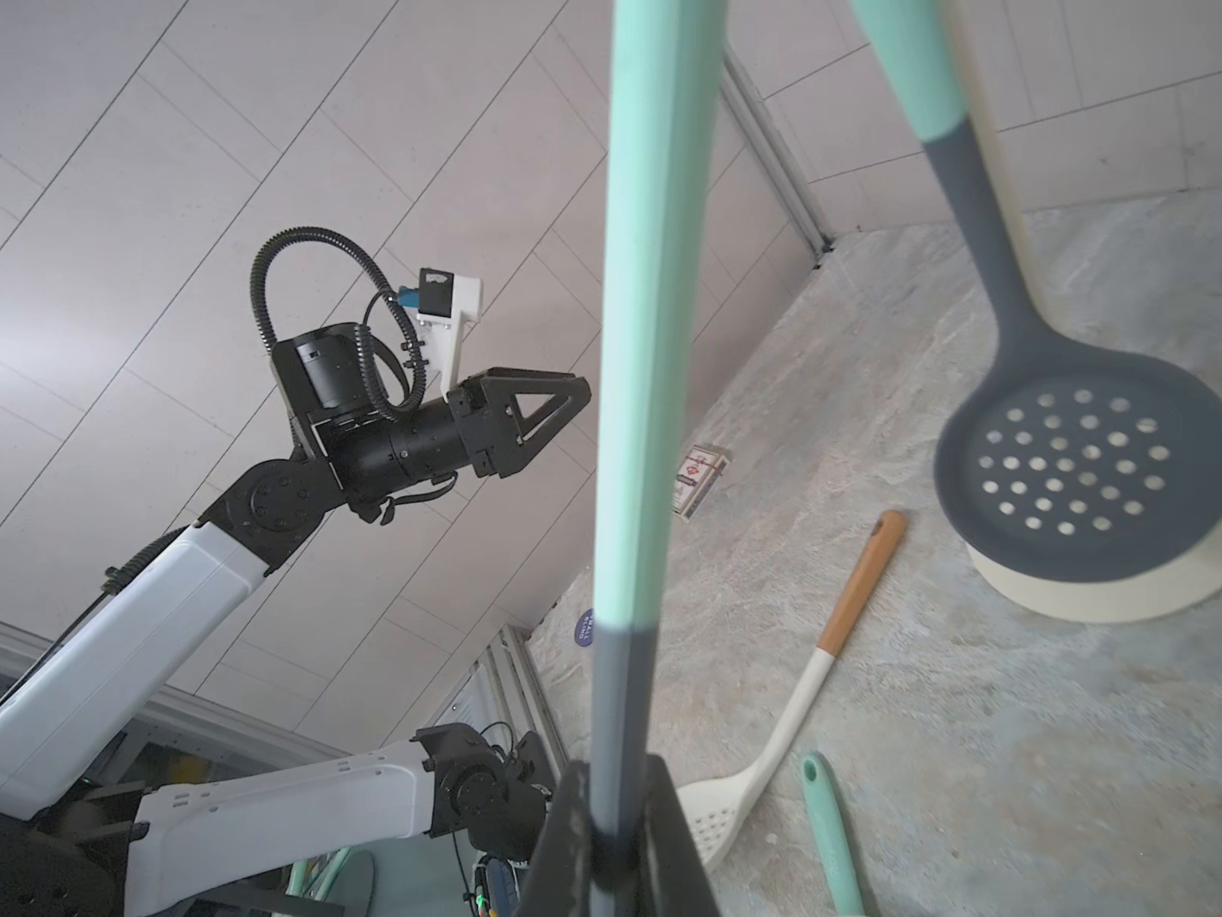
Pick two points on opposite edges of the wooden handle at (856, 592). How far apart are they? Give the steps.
Actual size ≈ 12.4 cm
Edge pixels: (826, 651), (898, 512)
Apparent size = √((898 − 826)² + (651 − 512)²) = 157 px
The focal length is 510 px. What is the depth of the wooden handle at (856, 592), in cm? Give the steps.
Distance = focal length × actual size / apparent size = 510 × 12.4 / 157 = 40.3 cm
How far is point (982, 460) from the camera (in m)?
0.265
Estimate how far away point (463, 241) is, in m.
0.652
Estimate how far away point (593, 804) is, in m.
0.072
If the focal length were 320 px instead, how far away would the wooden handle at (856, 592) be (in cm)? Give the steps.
Distance = focal length × actual size / apparent size = 320 × 12.4 / 157 = 25.3 cm
